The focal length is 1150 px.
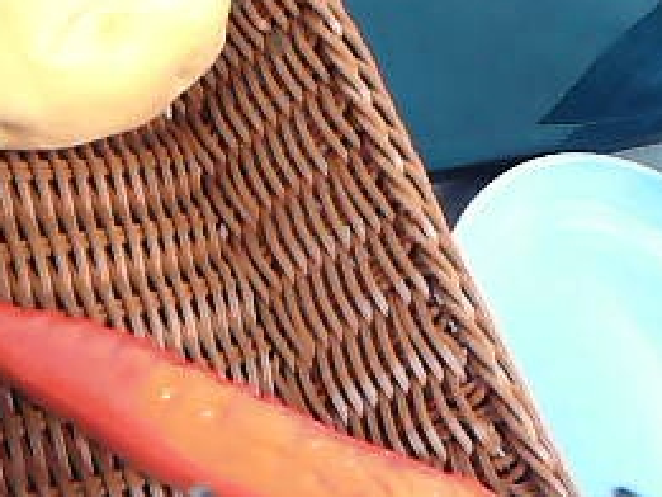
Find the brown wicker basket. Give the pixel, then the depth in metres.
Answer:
[346, 232], 0.320 metres

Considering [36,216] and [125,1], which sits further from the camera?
[36,216]

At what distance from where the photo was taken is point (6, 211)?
1.008 feet

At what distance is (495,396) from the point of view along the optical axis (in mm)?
295

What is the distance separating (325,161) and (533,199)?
109 millimetres

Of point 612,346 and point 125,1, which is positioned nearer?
point 125,1

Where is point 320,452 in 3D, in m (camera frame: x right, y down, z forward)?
(-0.002, 0.048, 0.266)

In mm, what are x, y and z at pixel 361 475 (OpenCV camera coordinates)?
(7, 53, 264)

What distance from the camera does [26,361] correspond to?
0.888ft

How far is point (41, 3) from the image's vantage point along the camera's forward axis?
272 mm

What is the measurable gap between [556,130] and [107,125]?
8.18 inches

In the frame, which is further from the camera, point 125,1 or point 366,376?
point 366,376

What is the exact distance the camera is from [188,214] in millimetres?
334

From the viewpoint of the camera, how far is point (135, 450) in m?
0.269

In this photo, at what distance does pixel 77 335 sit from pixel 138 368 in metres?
0.017

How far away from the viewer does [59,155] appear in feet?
1.060

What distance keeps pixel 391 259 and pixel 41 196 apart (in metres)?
0.094

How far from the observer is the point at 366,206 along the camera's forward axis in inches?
12.46
